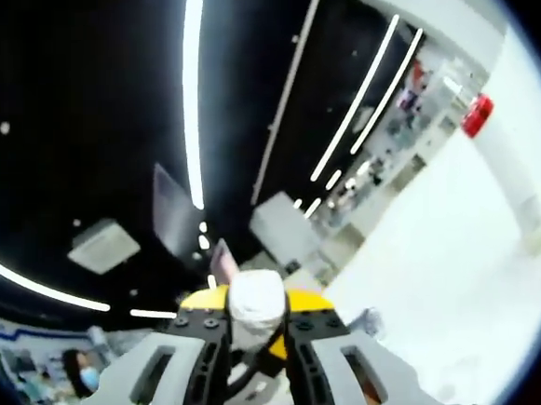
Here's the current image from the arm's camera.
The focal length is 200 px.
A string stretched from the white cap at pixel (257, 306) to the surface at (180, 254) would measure 115.9 cm.
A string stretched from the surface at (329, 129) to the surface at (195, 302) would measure 477.7 cm.
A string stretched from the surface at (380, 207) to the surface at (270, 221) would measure 294.9 cm.
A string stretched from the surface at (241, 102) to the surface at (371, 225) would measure 253.2 cm.
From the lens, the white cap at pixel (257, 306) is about 9.2 cm away.
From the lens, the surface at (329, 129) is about 429.3 cm away.
